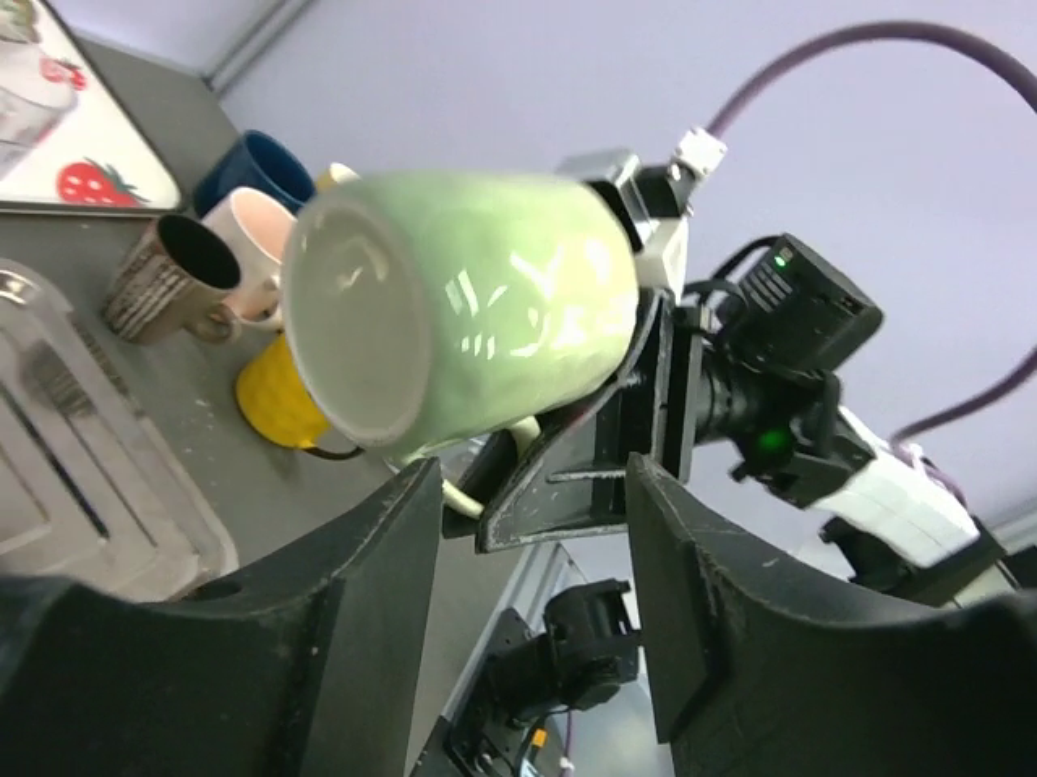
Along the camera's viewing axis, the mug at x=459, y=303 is 0.161 meters out.
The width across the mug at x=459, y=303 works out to 0.074 meters.
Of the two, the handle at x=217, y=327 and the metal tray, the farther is the handle.
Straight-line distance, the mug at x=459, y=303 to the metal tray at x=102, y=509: 0.329 meters.
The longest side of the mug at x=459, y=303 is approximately 0.112 meters.
